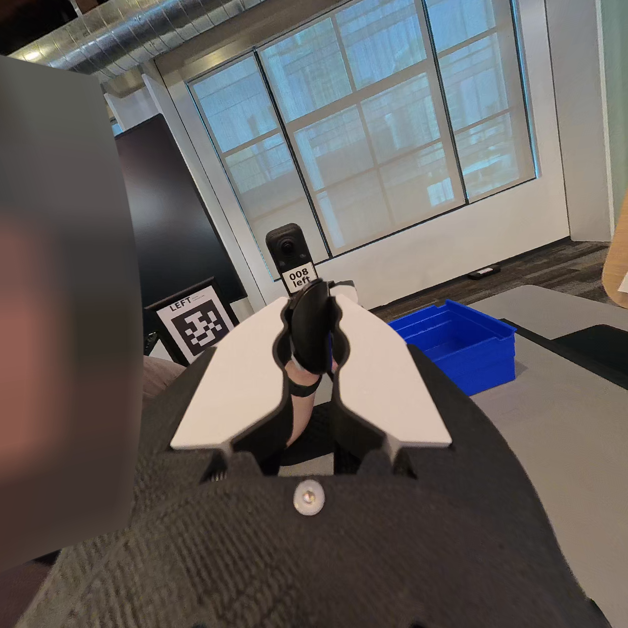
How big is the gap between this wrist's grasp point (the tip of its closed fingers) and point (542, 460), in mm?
398

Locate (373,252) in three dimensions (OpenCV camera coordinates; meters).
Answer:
(0.656, -0.678, 2.912)

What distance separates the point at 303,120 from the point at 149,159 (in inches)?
73.78

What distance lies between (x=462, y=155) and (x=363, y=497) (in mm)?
3478

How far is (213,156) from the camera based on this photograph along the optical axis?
8.655 ft

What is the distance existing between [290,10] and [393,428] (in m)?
3.48

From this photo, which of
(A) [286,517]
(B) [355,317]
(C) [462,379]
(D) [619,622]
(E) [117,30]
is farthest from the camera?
(E) [117,30]

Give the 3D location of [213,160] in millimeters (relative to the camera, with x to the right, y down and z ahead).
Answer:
(-1010, -1546, 2647)

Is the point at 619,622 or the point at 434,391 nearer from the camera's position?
the point at 434,391

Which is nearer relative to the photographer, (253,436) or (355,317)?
(253,436)

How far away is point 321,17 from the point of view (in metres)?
2.36

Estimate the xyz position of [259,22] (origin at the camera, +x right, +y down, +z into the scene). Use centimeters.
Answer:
(-47.6, -254.9, 230.3)

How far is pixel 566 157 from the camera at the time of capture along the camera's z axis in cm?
257.2

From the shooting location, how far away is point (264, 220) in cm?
288.0

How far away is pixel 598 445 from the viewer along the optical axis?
326 mm

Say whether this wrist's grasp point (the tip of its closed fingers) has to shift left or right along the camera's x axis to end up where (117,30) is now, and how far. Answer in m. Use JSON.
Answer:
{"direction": "left", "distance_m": 1.300}

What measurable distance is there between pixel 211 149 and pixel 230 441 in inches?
126.48

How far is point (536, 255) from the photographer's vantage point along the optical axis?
2839 millimetres

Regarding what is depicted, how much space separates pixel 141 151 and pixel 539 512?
175.1cm

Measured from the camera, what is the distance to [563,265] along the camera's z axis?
239.7 cm

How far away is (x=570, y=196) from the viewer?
8.784ft

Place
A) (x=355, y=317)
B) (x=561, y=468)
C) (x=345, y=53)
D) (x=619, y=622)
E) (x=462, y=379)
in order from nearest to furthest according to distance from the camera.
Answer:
(x=355, y=317)
(x=619, y=622)
(x=561, y=468)
(x=462, y=379)
(x=345, y=53)

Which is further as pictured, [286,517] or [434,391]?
[434,391]

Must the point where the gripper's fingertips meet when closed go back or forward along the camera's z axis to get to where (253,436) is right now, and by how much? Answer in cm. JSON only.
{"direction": "back", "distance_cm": 7.8}

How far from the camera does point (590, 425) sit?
1.149 feet

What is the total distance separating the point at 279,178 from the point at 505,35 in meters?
2.42

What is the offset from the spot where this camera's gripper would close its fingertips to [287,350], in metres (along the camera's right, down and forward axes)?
(-0.009, 0.022, -0.037)
